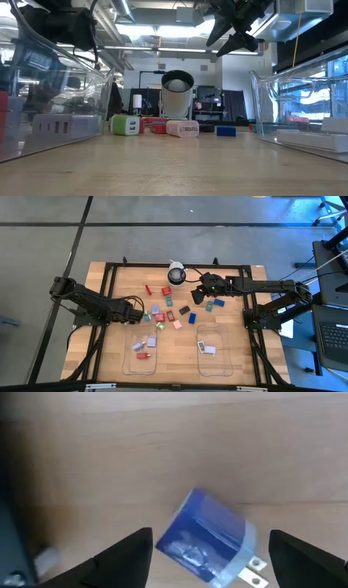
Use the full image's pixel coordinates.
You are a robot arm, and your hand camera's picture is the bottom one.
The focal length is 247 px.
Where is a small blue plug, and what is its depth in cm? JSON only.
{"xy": [205, 538], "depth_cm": 9.8}
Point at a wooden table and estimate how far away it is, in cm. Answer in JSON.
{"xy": [245, 441], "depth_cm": 11.3}
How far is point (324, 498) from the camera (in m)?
0.12
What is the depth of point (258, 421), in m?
0.11
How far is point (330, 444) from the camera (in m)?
0.11
